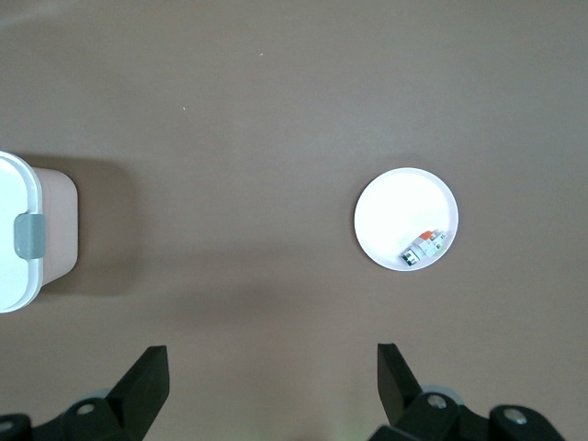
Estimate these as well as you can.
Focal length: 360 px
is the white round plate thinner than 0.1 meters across Nope.
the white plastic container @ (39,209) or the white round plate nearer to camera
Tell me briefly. It looks like the white plastic container is nearer.
